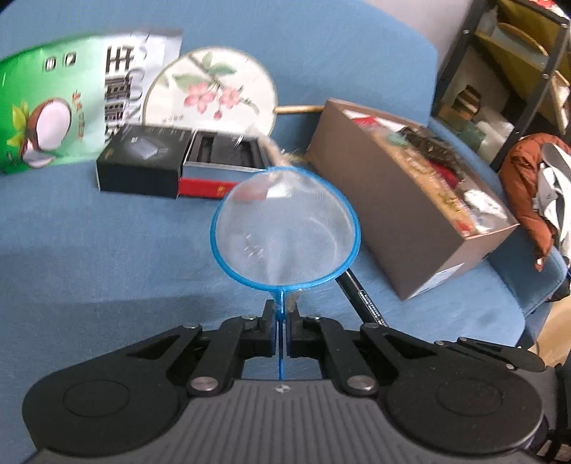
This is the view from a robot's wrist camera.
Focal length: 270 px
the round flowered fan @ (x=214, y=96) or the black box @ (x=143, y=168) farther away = round flowered fan
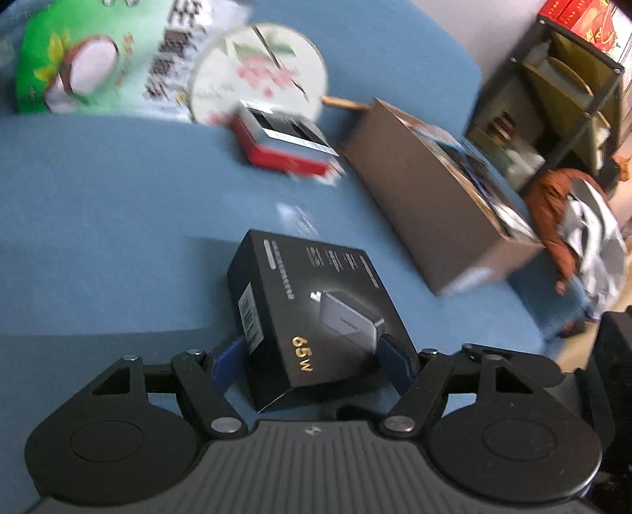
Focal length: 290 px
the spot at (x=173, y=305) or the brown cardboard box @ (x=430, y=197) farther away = brown cardboard box @ (x=430, y=197)
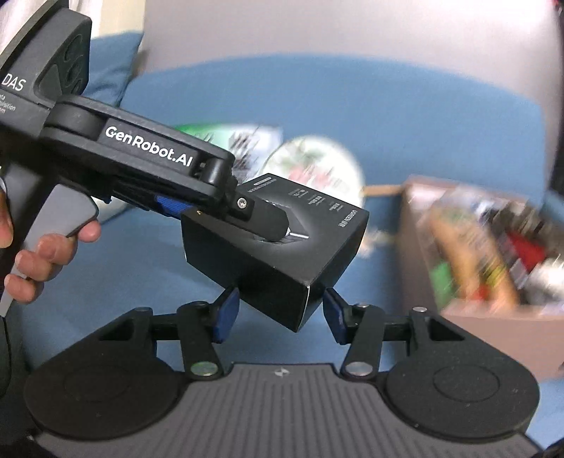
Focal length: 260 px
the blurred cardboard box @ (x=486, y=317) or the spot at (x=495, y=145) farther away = spot at (x=495, y=145)
